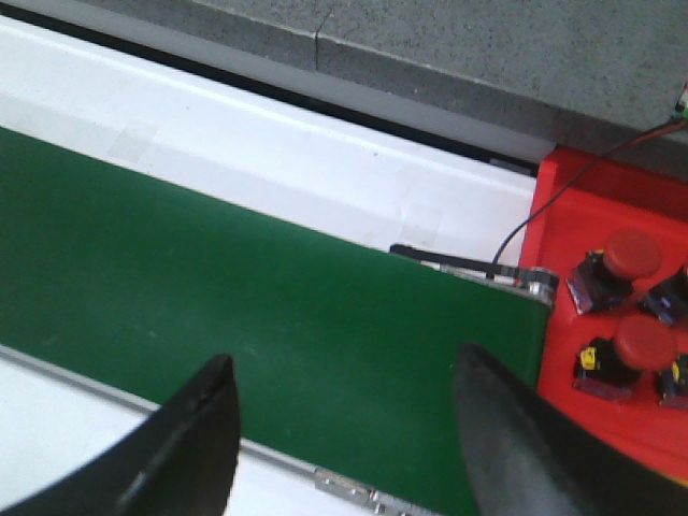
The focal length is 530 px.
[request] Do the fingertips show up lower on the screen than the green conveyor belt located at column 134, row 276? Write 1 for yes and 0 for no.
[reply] 1.
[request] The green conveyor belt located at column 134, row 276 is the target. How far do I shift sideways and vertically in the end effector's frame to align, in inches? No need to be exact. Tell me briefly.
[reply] Shift 6 inches left and 3 inches down.
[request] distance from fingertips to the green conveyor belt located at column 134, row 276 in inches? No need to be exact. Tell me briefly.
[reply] Roughly 11 inches.
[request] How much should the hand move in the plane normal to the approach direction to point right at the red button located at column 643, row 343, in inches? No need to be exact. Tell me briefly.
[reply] Move 7 inches right and 4 inches down.
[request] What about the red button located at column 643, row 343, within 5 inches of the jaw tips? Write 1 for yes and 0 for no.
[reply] 0
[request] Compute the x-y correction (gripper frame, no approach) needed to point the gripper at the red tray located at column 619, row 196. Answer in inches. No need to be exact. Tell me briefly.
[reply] Shift 10 inches right and 2 inches down.
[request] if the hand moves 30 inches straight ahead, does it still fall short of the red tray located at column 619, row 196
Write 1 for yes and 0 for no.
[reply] 0
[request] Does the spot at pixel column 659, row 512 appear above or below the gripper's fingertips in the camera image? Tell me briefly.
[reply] In the camera image, the spot at pixel column 659, row 512 is below the gripper's fingertips.
